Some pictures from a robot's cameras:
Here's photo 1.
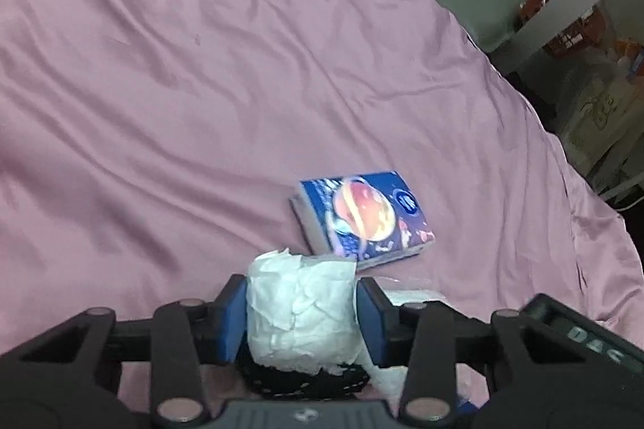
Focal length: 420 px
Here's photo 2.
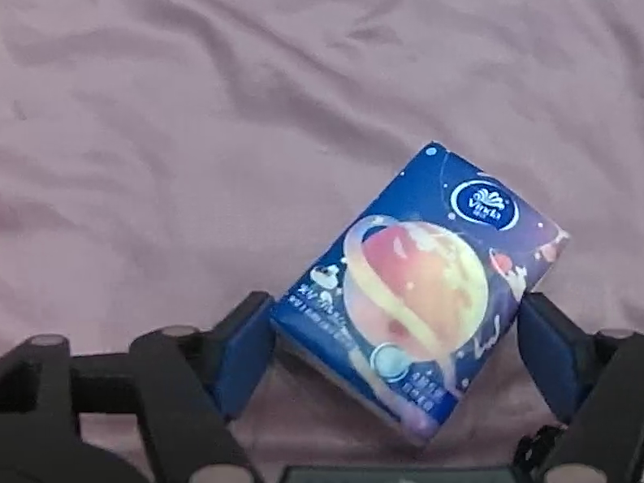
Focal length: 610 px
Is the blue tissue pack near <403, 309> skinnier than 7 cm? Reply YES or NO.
YES
